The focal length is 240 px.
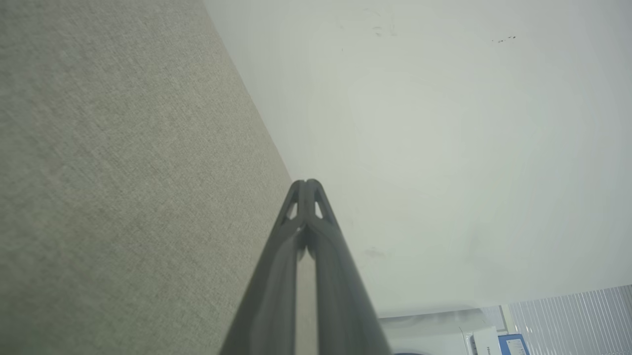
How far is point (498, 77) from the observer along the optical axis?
21.04 inches

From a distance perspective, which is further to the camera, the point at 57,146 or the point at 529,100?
the point at 529,100

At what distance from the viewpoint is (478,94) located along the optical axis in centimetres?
55.8

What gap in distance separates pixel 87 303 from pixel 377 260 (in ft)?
2.938

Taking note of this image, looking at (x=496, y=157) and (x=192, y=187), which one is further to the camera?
(x=496, y=157)

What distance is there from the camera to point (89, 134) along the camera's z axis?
0.135m

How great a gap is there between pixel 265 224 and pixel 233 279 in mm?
85

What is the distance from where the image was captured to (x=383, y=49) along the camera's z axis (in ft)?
1.687

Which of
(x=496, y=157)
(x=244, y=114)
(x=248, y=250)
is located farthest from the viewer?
(x=496, y=157)

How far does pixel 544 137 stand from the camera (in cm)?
56.3

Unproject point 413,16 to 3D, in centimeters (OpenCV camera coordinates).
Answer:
(19.5, -30.6, 47.8)

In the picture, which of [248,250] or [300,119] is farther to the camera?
[300,119]

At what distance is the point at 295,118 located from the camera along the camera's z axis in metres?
0.607

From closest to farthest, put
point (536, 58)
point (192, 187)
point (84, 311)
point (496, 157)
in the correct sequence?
point (84, 311), point (192, 187), point (536, 58), point (496, 157)

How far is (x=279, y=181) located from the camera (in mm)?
377

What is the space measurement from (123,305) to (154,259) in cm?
3.0

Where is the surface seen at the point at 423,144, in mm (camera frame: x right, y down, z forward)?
(282, -63, 633)

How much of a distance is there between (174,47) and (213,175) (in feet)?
0.417

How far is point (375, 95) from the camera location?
1.864 ft

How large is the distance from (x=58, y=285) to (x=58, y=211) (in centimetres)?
3.6

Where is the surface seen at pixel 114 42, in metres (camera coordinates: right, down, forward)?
(-0.143, -0.089, 0.163)

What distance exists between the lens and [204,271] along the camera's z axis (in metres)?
0.192

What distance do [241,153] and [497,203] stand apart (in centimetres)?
72.4
